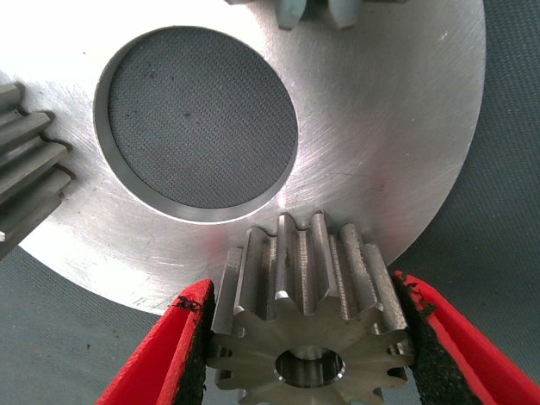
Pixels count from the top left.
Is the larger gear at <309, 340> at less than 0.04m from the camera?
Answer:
nope
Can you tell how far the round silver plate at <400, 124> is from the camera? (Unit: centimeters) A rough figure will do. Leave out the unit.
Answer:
8
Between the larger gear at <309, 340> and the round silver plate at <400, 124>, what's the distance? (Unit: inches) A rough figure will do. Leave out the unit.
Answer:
2
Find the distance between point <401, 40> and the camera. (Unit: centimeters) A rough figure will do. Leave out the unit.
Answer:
7
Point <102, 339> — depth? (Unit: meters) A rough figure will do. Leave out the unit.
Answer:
0.13
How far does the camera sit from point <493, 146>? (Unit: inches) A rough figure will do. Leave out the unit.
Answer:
3
